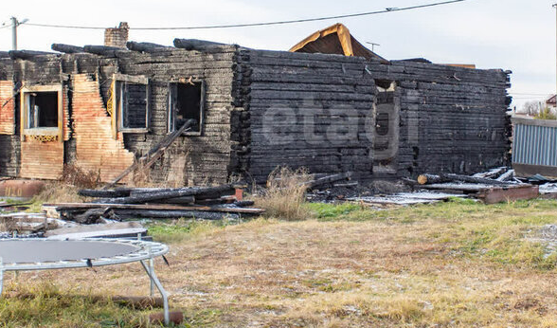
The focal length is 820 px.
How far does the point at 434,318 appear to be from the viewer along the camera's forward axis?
6723 millimetres

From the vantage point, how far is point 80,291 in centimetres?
745

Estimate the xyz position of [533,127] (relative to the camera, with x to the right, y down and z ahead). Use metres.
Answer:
(7.95, -1.14, 25.07)

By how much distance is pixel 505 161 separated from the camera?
82.2ft

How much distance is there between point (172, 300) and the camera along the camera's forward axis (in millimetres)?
7595

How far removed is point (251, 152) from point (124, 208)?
15.1 ft

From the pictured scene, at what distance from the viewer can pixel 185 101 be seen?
922 inches

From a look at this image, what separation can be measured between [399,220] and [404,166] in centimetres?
745

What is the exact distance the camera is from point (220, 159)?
1892cm

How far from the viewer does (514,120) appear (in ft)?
82.1

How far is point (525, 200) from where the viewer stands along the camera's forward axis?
61.0 feet

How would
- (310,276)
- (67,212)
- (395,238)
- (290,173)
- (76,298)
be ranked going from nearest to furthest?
(76,298)
(310,276)
(395,238)
(67,212)
(290,173)

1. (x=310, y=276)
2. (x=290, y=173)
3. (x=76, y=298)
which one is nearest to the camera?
(x=76, y=298)

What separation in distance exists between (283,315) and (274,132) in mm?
12354

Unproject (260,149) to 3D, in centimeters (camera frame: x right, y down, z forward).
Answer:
(-39, -34, 1890)

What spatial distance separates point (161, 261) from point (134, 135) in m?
10.7

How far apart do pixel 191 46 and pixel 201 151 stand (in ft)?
7.94

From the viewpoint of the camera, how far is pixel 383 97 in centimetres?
2186

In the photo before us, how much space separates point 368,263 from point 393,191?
10.9m

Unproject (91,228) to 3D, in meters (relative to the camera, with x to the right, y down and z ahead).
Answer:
(-2.83, 0.99, 12.74)

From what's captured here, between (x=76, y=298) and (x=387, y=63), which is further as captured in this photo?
(x=387, y=63)

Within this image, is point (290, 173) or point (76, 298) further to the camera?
point (290, 173)

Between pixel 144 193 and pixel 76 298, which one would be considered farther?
pixel 144 193
